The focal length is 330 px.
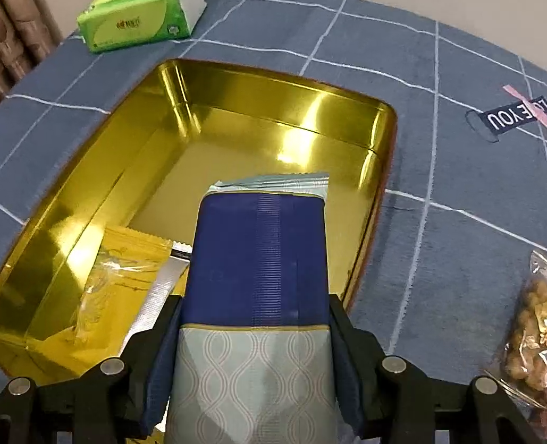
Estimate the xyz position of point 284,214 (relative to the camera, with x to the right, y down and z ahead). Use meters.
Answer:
(0.004, -0.003, 0.130)

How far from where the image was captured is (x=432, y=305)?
0.172 meters

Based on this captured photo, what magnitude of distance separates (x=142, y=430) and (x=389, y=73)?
1.034 feet

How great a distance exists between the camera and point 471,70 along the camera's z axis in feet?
0.913

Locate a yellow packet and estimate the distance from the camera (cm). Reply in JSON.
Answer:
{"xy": [115, 283], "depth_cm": 16.4}

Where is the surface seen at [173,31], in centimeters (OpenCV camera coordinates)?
(-10.8, -21.0, 30.5)

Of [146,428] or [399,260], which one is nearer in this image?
[146,428]

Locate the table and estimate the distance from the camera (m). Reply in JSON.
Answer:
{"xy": [439, 155], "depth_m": 0.224}

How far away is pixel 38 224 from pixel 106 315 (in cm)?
7.0

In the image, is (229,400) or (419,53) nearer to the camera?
(229,400)

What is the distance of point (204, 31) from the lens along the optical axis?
31.9 centimetres

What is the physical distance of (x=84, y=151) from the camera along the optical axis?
17.9 cm

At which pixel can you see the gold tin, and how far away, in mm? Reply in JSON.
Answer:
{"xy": [200, 86], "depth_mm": 233}

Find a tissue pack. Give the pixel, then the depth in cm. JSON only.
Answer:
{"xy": [142, 13], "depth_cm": 27.9}

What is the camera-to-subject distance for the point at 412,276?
0.596ft

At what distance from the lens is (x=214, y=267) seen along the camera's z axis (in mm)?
114

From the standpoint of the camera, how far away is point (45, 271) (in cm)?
17.1

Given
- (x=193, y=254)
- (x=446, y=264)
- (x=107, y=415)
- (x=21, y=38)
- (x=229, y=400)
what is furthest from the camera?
(x=21, y=38)

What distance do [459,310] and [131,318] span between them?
18.6cm

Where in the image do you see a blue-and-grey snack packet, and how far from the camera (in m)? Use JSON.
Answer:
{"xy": [256, 314], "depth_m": 0.104}

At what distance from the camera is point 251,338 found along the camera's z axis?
0.099 meters

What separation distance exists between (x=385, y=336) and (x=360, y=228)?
67mm
